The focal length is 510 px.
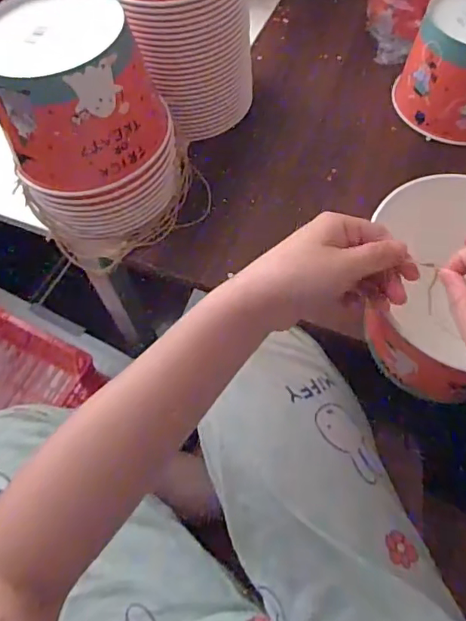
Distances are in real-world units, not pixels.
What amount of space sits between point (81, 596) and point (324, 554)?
26.8cm

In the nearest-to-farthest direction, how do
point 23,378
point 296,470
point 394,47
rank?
point 296,470 < point 394,47 < point 23,378

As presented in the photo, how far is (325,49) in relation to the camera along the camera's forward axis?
27.91 inches

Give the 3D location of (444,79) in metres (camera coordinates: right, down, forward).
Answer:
(0.252, -0.272, 0.539)

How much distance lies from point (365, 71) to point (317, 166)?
20.9 centimetres

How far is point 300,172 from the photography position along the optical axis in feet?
2.002

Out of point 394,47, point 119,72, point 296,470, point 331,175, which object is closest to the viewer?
point 119,72

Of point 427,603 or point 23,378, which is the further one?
point 23,378

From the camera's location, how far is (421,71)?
22.11 inches

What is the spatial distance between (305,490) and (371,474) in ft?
0.224

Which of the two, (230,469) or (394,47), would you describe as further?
(394,47)

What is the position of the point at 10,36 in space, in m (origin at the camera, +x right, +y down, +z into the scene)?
(-0.203, -0.248, 0.424)

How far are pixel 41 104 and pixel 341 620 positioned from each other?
47.4 cm

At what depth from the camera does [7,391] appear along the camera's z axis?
0.996 metres

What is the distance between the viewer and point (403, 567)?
485 millimetres

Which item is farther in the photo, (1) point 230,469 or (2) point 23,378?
(2) point 23,378

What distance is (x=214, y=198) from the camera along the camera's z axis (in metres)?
0.602

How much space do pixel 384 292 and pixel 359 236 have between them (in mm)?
41

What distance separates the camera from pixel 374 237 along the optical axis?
34.7 cm

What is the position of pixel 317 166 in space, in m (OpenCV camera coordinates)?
(0.106, -0.183, 0.612)

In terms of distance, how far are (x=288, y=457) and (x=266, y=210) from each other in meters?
0.270

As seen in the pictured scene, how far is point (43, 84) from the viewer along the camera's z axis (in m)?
0.399

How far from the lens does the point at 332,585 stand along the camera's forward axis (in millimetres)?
470
